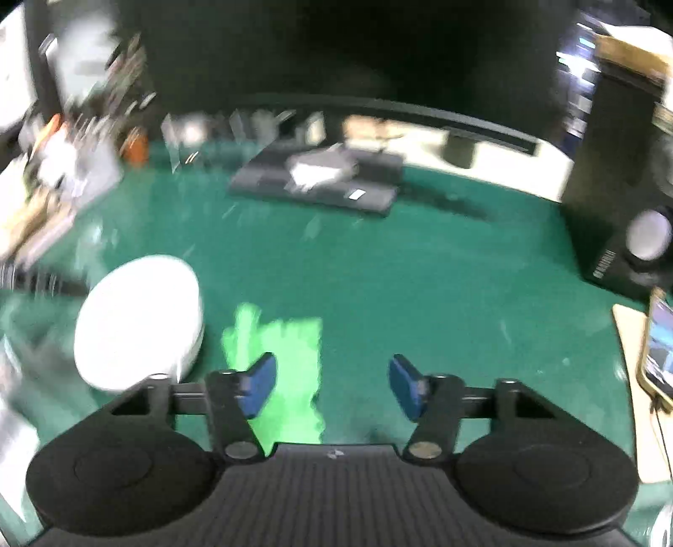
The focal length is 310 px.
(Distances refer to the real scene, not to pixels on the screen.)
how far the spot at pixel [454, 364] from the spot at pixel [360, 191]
231 millimeters
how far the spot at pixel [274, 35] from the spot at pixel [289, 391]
370 millimeters
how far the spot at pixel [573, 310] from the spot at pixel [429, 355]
172 millimeters
